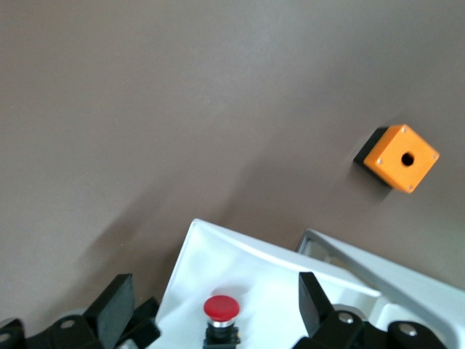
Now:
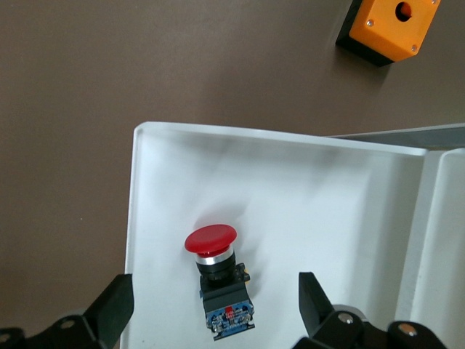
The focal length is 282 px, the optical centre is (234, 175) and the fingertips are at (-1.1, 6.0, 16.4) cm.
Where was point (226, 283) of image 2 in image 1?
[223, 341]
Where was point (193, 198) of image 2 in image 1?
[217, 274]
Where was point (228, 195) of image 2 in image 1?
[240, 278]
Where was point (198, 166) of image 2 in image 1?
[228, 255]
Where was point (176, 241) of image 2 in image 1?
[197, 300]
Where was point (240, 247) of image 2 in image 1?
[239, 315]
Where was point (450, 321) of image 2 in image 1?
out of view
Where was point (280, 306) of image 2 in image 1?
out of view
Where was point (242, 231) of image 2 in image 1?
[243, 304]
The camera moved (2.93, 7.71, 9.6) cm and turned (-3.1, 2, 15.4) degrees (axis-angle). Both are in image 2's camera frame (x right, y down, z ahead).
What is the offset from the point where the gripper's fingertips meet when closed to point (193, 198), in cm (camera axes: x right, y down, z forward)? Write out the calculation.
Match in image 1: (217, 274)
Lens distortion: small
Without the rotation = (217, 274) rotated by (3.1, -2, -15.4) degrees = (232, 260)
Parallax in y = 260 - 198 = 62 px
Pixels from centre = 260 - 175 = 85 px
Depth = (focal length · move down - pixels from centre · move ahead) / parallax = (282 · 7.71 - 85 · 9.6) / 62 = (2174.22 - 816) / 62 = 1358.22 / 62 = 21.9 cm
Right of the camera = (x - centre x) · depth / focal length = (193 - 234) · 21.9 / 282 = -3.2 cm
Down from the camera = (y - centre y) · depth / focal length = (198 - 175) · 21.9 / 282 = 1.8 cm
Offset = (right, down, depth) - fingertips = (-3.2, 1.8, 21.9) - (-1.1, 6.0, 16.4) = (-2.1, -4.2, 5.5) cm
Between the fingers? no
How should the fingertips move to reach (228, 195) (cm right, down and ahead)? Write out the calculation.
Match in image 1: (240, 278)
Lens distortion: small
Without the rotation = (240, 278) rotated by (3.1, -2, -15.4) degrees = (255, 257)
Parallax in y = 257 - 195 = 62 px
Pixels from centre = 257 - 175 = 82 px
Depth = (focal length · move down - pixels from centre · move ahead) / parallax = (282 · 7.71 - 82 · 9.6) / 62 = (2174.22 - 787.2) / 62 = 1387.02 / 62 = 22.4 cm
Right of the camera = (x - centre x) · depth / focal length = (228 - 234) · 22.4 / 282 = -0.5 cm
Down from the camera = (y - centre y) · depth / focal length = (195 - 175) · 22.4 / 282 = 1.6 cm
Offset = (right, down, depth) - fingertips = (-0.5, 1.6, 22.4) - (-1.1, 6.0, 16.4) = (0.6, -4.4, 6.0) cm
Between the fingers? no
